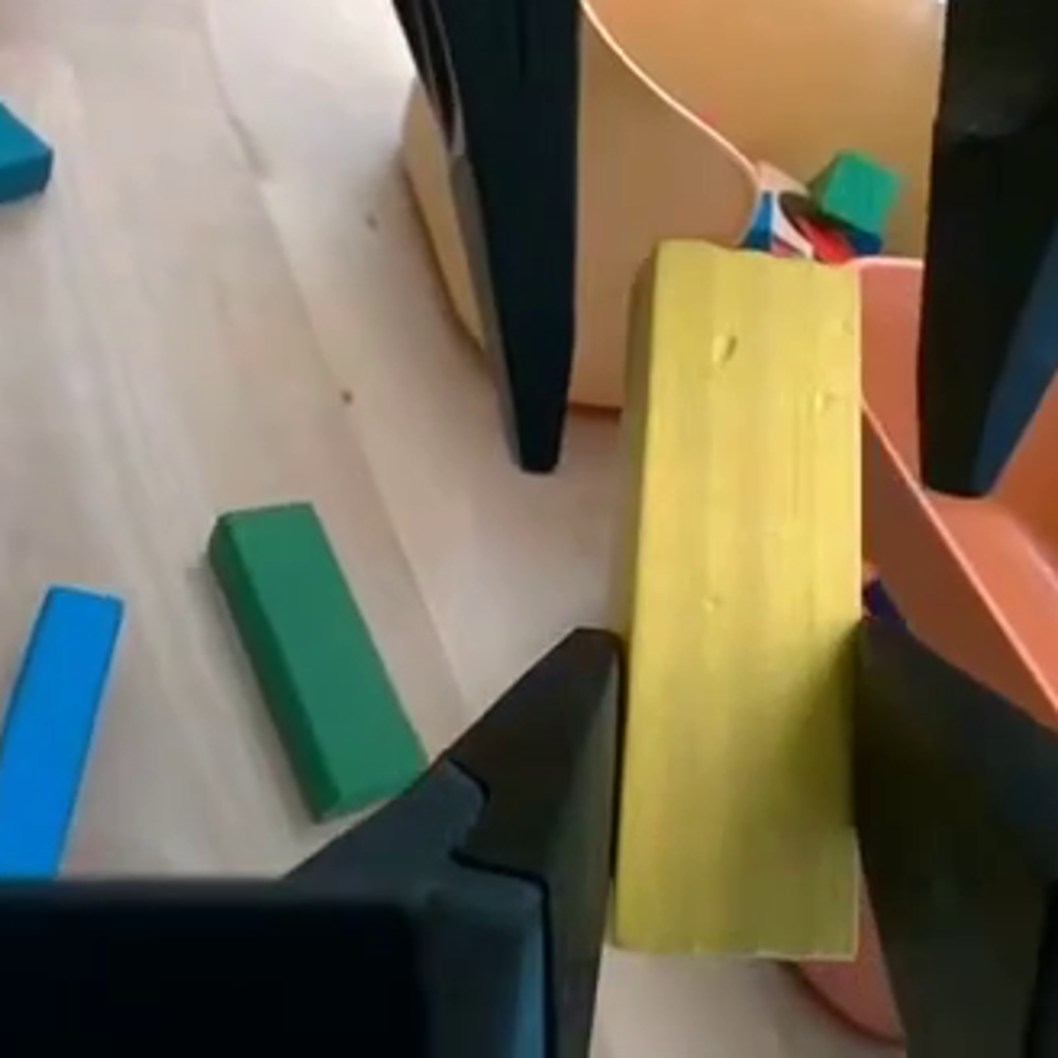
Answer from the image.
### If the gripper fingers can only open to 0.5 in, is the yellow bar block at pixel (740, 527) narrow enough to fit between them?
No.

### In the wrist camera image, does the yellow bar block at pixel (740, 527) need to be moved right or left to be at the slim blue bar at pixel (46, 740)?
Left.

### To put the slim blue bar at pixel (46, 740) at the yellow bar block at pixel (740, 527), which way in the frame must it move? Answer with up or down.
Up.

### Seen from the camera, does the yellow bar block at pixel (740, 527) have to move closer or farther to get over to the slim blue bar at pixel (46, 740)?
Farther.

